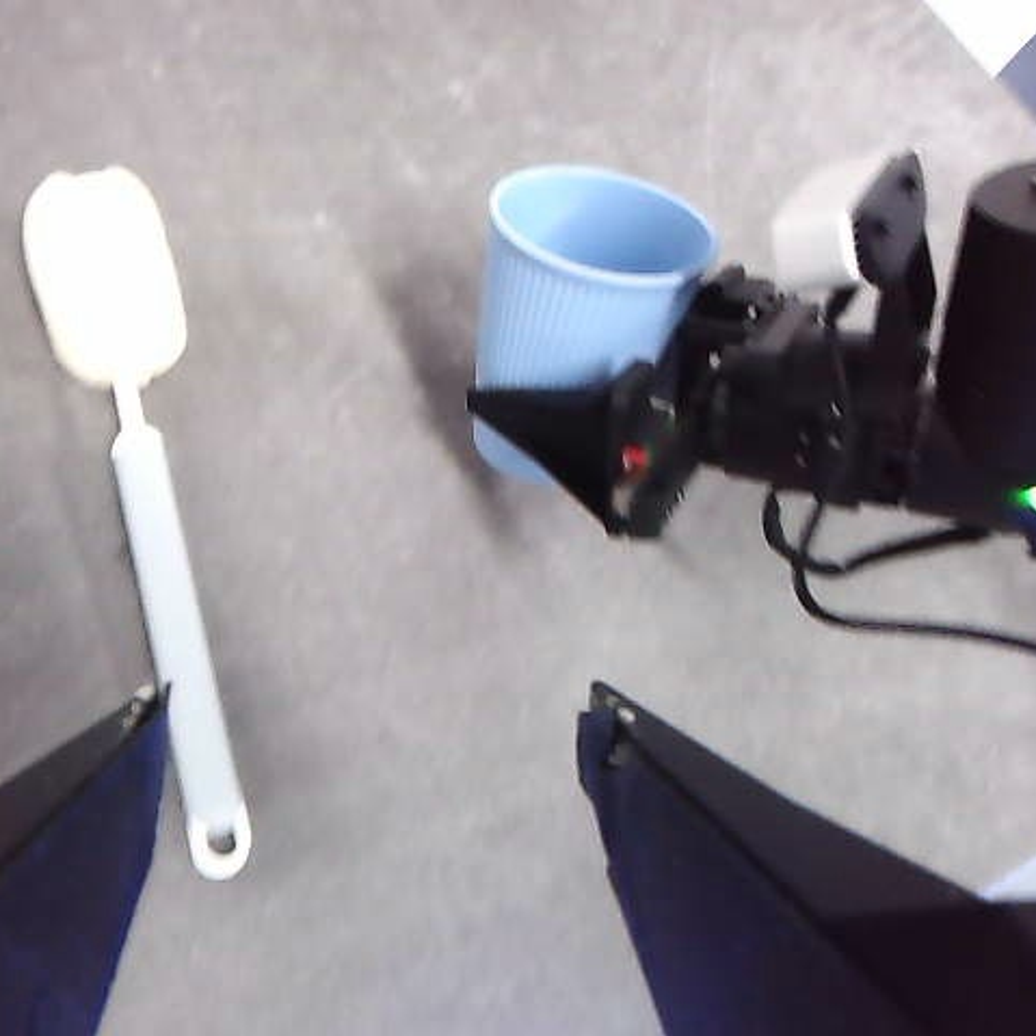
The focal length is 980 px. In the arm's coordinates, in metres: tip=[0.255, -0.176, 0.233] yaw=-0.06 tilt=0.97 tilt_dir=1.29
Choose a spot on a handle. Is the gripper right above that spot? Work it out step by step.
Handle: at (215, 809)
Spot straight below the gripper: (163, 976)
Gap right in the image ≈ 0.011 m
Gap up in the image ≈ 0.051 m
Image right, in the arm's axes = (cos(yaw), sin(yaw)) = (cos(-0.06), sin(-0.06)) = (0.998, -0.060)
Image up, in the arm's axes = (-sin(yaw), cos(yaw)) = (0.060, 0.998)
Move = gap right × image right + gap up × image up = 0.011 × (0.998, -0.060) + 0.051 × (0.060, 0.998) = (0.014, 0.050) m
New position = tip + move = (0.255, -0.176) + (0.014, 0.050) = (0.269, -0.126) m
Distance to move = √(0.014² + 0.050²) = 0.052 m
Lined up (within 0.02 m)? 0.052 ≥ 0.02, so no
